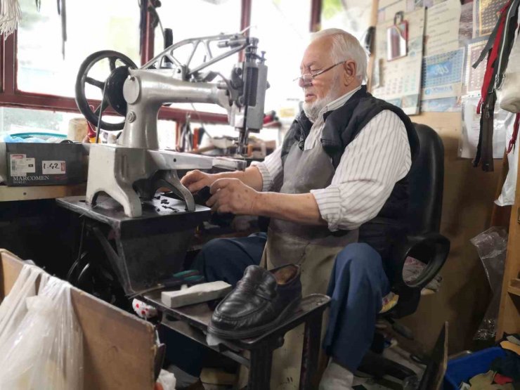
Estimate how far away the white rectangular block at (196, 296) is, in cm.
93.4
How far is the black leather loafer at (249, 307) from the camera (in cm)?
85.1
